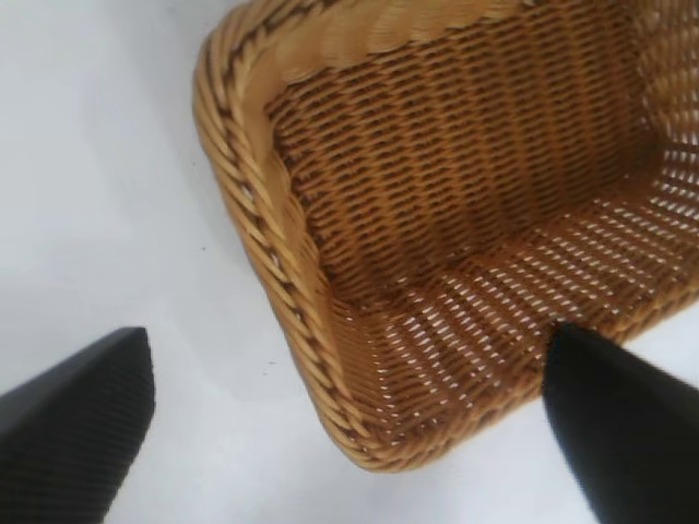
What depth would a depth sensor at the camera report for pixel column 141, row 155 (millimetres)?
Approximately 256 mm.

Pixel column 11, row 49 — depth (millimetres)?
Approximately 228 mm.

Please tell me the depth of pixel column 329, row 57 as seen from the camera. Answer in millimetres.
Approximately 246 mm.

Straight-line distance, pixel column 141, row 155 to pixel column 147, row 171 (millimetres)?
Approximately 8 mm.

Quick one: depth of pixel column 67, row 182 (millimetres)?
Approximately 248 mm.

